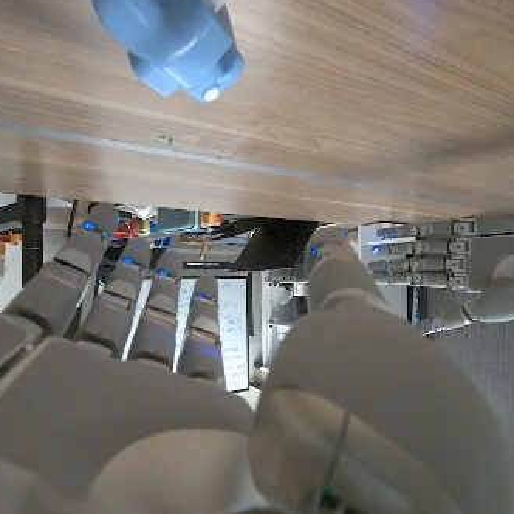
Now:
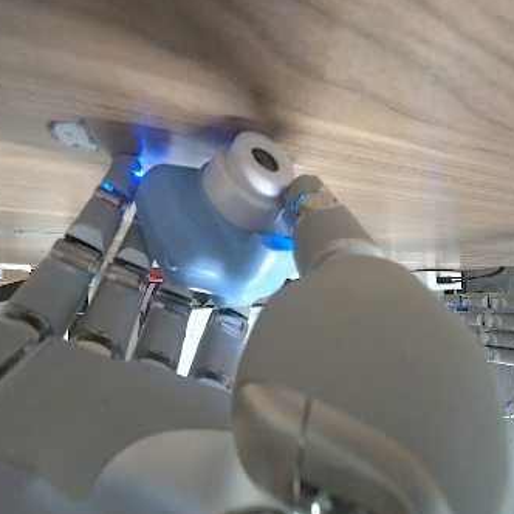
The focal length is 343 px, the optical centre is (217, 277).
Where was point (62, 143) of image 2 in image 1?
out of view
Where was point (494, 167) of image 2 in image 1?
[396, 6]
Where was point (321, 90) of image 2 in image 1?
out of view
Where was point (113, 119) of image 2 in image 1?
out of view
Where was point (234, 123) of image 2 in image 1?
out of view
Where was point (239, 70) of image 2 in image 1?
out of view
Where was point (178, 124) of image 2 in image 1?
out of view
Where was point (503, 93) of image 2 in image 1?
out of view
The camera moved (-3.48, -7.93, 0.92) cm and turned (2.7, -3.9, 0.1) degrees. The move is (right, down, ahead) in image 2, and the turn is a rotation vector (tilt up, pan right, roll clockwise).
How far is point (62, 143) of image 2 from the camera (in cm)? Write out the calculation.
Same point in image 1: out of view, so can't triangulate
Estimated depth ≈ 14.4 cm
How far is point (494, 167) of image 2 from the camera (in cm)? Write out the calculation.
Same point in image 1: (396, 6)
Lens distortion: small, but non-square pixels can throw off triangulation
Estimated depth ≈ 18.6 cm
